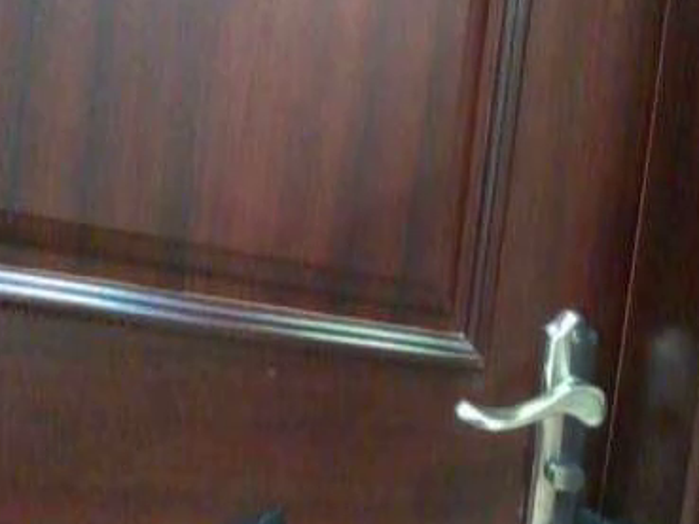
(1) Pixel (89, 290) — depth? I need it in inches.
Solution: 17in
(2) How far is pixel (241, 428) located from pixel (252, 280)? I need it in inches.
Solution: 3in
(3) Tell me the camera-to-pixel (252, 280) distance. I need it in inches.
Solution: 18in
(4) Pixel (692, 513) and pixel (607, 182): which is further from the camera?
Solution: pixel (607, 182)
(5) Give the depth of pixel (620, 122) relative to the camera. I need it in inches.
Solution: 18in
